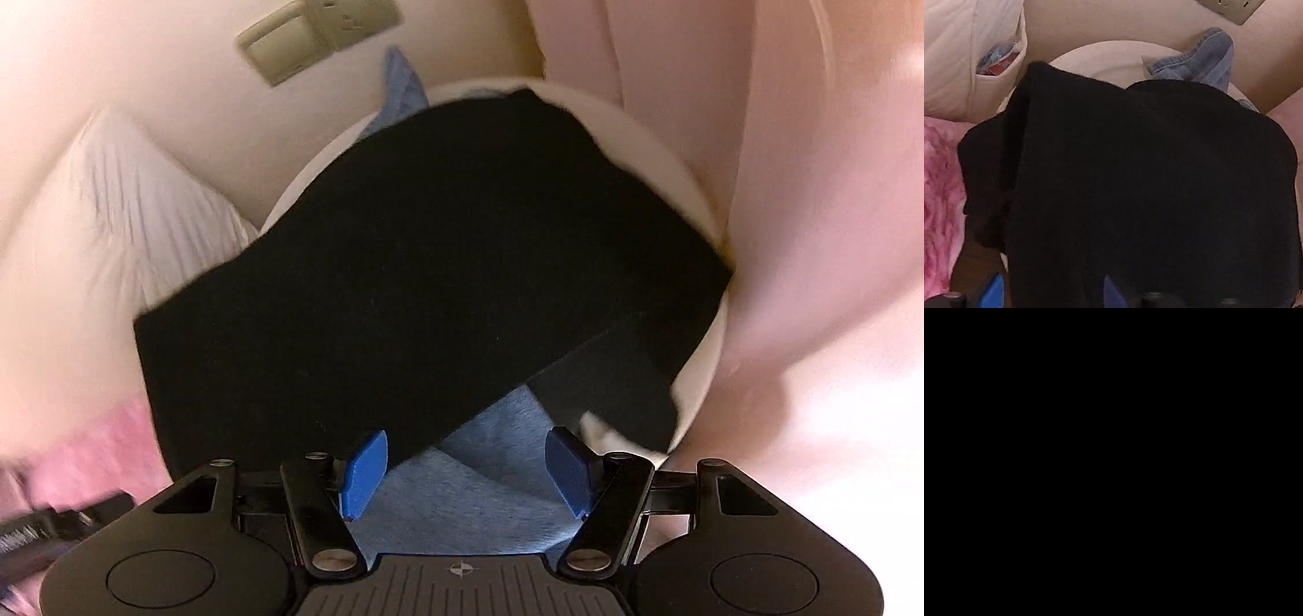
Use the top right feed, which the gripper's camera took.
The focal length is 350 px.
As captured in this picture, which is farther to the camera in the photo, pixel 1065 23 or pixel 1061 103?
pixel 1065 23

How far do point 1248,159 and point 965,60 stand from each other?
1.140 feet

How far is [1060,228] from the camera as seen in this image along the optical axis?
226 millimetres

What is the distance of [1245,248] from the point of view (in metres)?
0.30

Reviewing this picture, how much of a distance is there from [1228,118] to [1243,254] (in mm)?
156

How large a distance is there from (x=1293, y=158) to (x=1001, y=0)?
0.42m

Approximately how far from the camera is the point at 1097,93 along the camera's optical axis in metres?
0.28

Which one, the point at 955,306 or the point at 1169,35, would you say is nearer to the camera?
the point at 955,306

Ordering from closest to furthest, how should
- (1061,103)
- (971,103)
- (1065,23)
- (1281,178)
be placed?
(1061,103), (1281,178), (971,103), (1065,23)

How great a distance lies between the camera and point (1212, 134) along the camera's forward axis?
35.9 centimetres

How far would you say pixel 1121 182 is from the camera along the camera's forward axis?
0.843ft

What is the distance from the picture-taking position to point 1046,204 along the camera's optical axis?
0.748 feet

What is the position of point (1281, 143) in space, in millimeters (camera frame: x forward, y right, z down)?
(407, 214, -18)

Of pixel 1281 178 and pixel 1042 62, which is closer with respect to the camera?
pixel 1042 62

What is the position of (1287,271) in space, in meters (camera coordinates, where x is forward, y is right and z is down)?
(0.336, 0.199, 0.121)

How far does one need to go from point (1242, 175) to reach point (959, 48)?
34.2cm

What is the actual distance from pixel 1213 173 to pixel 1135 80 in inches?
9.21

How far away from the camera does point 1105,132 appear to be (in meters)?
0.27

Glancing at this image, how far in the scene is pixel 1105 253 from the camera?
230mm

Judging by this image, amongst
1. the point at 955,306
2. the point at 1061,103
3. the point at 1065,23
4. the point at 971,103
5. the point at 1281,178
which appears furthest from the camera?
the point at 1065,23

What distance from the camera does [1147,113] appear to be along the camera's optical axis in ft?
1.00

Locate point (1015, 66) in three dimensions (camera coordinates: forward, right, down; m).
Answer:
(0.466, -0.132, -0.125)

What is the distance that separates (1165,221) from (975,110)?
1.094ft
